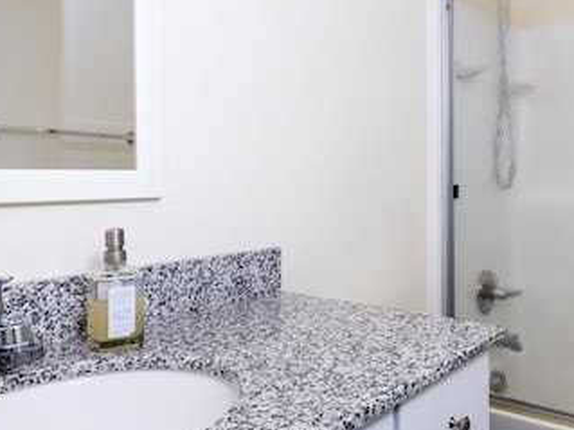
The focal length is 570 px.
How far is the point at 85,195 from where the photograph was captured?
91cm

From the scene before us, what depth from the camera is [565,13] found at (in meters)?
1.66

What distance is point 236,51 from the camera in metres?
1.14

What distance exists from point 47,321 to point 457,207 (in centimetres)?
133

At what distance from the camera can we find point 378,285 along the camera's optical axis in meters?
1.57

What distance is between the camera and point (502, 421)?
1677mm

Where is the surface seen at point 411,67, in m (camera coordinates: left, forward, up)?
(-0.38, 1.70, 0.46)

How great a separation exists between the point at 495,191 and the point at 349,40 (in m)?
0.75

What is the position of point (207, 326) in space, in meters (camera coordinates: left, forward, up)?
(0.12, 0.93, -0.17)

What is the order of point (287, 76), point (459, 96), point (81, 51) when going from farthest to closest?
point (459, 96), point (287, 76), point (81, 51)

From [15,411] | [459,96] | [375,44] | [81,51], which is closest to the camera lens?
[15,411]

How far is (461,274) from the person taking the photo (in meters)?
1.84

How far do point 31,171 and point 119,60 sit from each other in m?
0.24

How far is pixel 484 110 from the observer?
1815 mm

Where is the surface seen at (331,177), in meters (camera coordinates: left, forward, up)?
(-0.11, 1.39, 0.09)

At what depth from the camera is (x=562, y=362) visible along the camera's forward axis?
1.74 meters

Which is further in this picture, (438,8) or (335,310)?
(438,8)

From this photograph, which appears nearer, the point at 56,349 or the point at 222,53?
the point at 56,349

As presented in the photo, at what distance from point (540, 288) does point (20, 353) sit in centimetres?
154

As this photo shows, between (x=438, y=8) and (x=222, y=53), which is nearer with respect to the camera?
(x=222, y=53)

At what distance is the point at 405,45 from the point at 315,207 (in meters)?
0.66

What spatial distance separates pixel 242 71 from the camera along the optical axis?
3.76 feet

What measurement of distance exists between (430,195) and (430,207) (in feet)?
0.13
